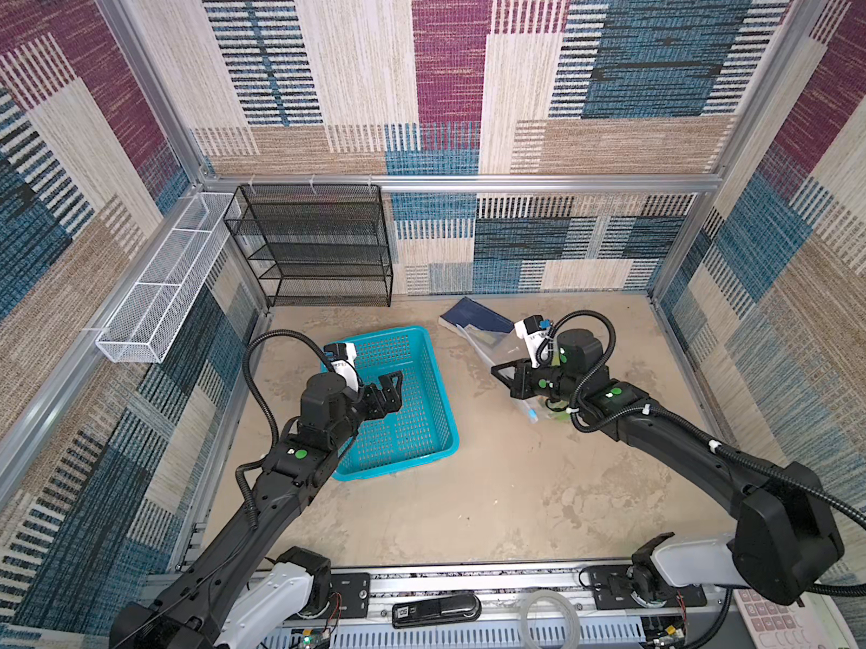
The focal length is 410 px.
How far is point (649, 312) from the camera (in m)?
1.19
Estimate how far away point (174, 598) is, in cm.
41.2
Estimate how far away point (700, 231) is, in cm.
105.7
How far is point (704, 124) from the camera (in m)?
0.88
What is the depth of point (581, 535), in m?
0.82
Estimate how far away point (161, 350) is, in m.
0.68
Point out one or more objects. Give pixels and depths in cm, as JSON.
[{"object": "black wire shelf rack", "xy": [306, 245], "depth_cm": 112.0}, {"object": "clear tubing ring", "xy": [535, 594], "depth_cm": 71.7}]
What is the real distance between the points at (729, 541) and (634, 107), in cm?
80.6
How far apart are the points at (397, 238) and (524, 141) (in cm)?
40.4
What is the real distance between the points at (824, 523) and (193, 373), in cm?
109.2
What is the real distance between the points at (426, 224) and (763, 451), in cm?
92.3
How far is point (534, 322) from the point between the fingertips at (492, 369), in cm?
13.8
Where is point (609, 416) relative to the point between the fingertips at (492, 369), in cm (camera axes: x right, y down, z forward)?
14.6, 5.1, -21.2
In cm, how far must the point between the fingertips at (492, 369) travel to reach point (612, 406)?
26.6
